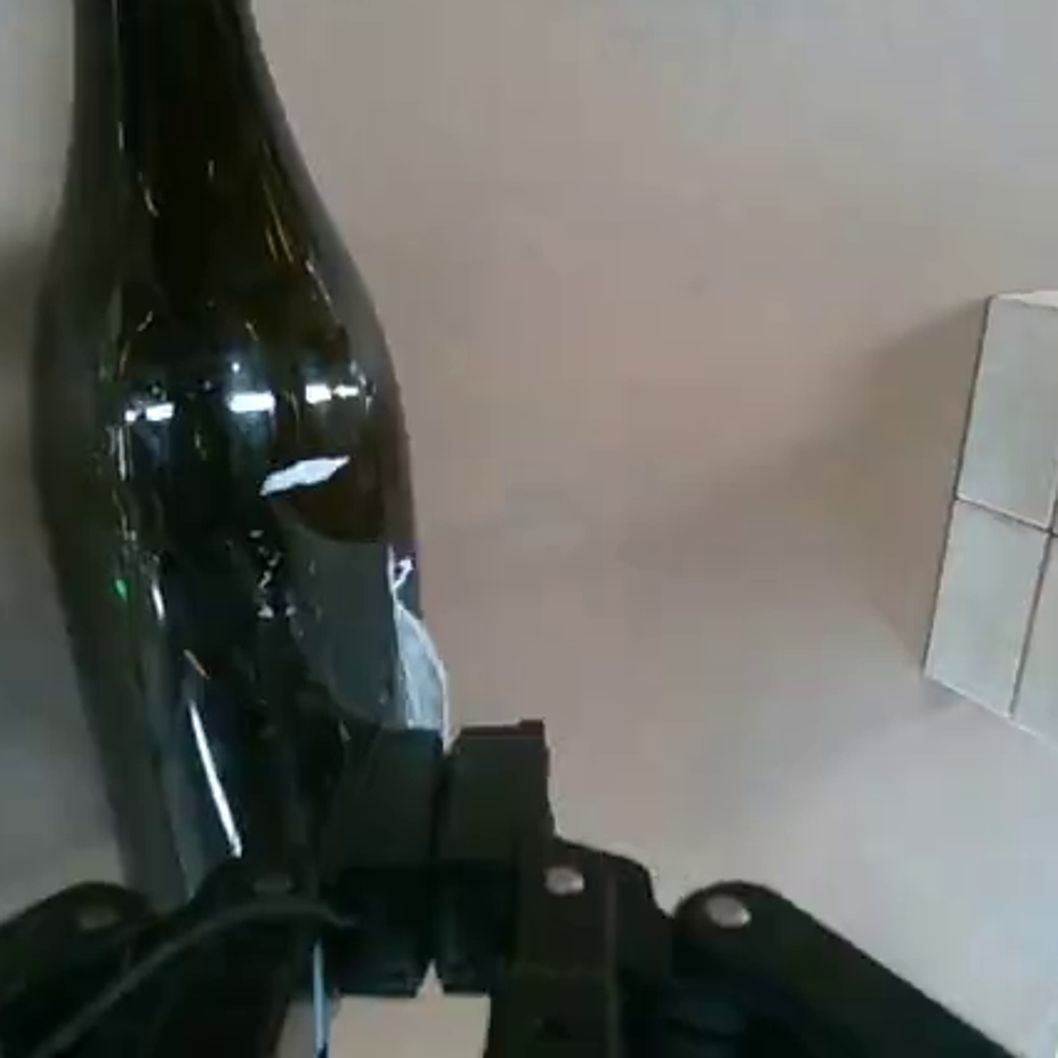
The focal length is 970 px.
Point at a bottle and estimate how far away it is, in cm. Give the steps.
Pixel: (217, 421)
Edge pixels: (37, 397), (381, 342)
Size in pixels = √((381 − 37)² + (397 − 342)²) = 348 px
Physical size ≈ 7.4 cm
Distance = focal length × physical size / size in pixels = 970 × 7.4 / 348 = 20.6 cm
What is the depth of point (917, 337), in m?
0.419
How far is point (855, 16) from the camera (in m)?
0.346
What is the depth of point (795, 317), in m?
0.375
